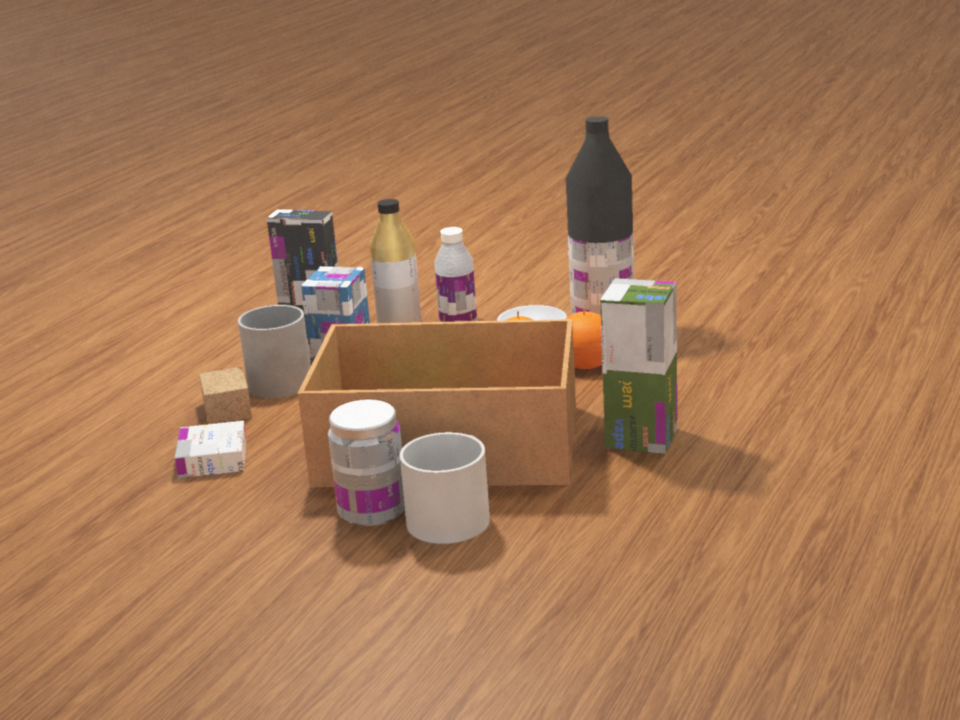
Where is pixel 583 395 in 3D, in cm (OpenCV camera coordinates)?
(13.2, 4.5, 181.0)

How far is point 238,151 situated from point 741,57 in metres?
1.32

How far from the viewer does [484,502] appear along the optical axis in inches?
59.46

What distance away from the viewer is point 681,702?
1230mm

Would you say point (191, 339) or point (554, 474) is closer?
point (554, 474)

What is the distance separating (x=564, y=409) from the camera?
1.56 metres

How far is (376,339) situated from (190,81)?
2.17 m

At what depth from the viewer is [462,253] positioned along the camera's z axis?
1.99m

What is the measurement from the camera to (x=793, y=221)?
237.8 cm

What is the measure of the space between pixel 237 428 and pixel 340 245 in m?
0.75

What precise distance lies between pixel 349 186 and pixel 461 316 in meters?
0.80

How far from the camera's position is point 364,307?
1.95 m

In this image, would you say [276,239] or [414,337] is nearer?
[414,337]

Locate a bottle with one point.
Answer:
(598, 218)

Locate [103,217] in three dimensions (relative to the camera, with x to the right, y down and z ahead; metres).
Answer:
(-0.706, -0.267, 2.654)

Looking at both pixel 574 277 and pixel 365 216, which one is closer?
pixel 574 277

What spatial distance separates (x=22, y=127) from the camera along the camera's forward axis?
3.36 m

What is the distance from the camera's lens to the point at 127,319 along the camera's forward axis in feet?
7.09
